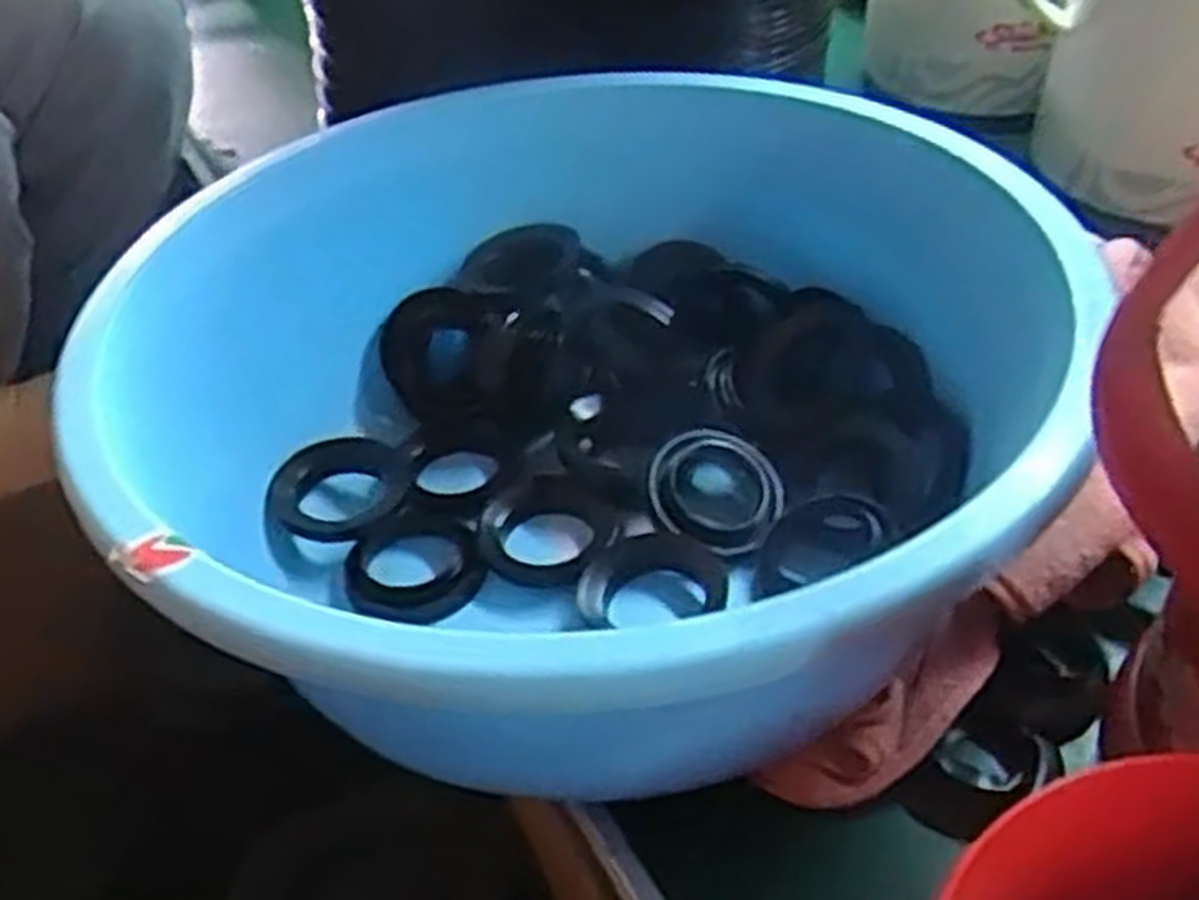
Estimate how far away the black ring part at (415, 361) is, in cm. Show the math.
Edge pixels: (391, 312), (513, 311)
Physical span ≈ 5.9 cm
Span in pixels = √((513 − 391)² + (312 − 311)²) = 122 px
Focal length ≈ 1160 px
Distance = focal length × physical span ÷ span in pixels = 1160 × 5.9 ÷ 122 = 56.1 cm
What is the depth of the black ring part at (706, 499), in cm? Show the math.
Edge pixels: (652, 457), (778, 519)
Physical span ≈ 6.0 cm
Span in pixels = √((778 − 652)² + (519 − 457)²) = 140 px
Distance = focal length × physical span ÷ span in pixels = 1160 × 6.0 ÷ 140 = 49.7 cm
